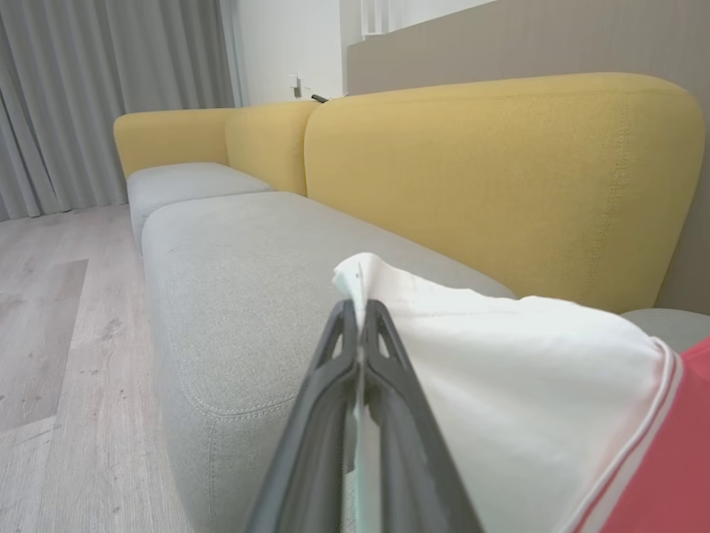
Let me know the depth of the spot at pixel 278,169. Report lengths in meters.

1.596

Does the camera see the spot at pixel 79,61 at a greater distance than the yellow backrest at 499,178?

yes

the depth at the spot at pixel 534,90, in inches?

24.6

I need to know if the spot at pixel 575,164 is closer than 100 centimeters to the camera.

yes

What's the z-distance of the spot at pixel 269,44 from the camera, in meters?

2.176

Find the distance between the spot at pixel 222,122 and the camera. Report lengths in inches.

90.6

